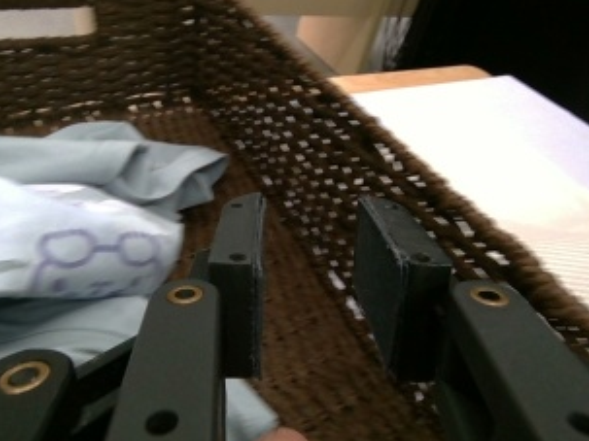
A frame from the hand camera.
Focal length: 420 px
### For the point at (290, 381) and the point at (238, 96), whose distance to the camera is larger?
The point at (238, 96) is further away.

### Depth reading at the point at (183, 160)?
About 12.1 inches from the camera.

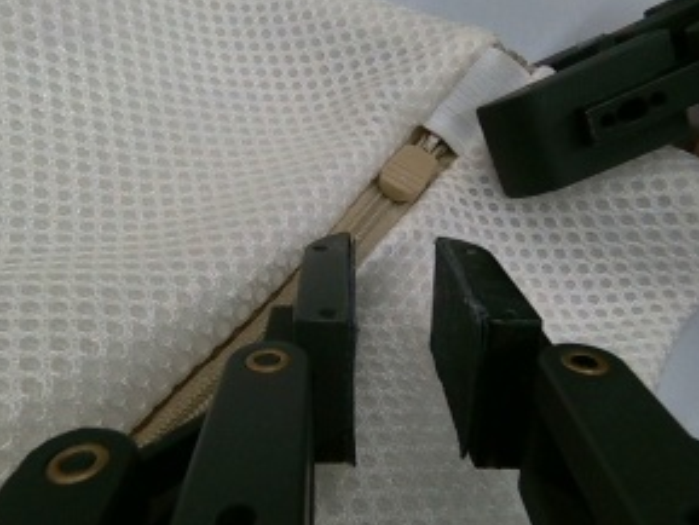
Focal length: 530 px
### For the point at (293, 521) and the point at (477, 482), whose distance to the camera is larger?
The point at (477, 482) is further away.

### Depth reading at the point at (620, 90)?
About 4.4 inches from the camera.

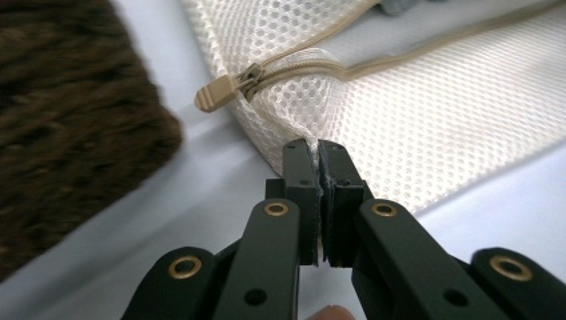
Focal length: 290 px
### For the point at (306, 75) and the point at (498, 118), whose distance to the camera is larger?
The point at (498, 118) is further away.

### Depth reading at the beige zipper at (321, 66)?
About 4.2 inches from the camera.

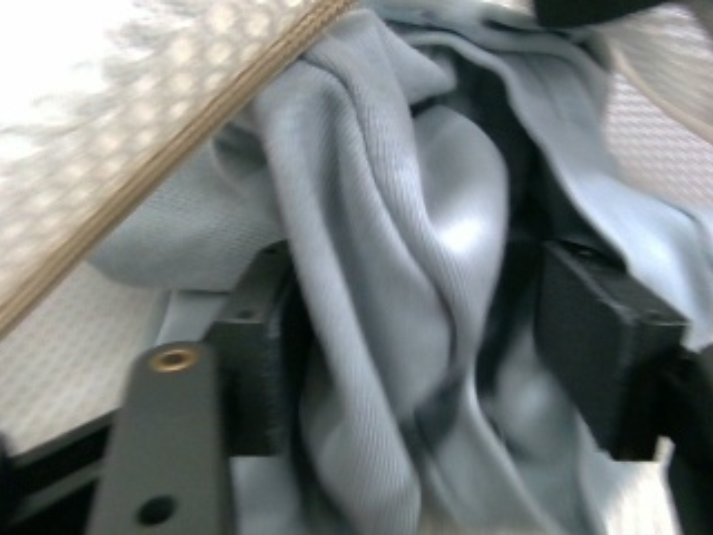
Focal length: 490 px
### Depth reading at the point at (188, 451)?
About 2.2 inches from the camera.

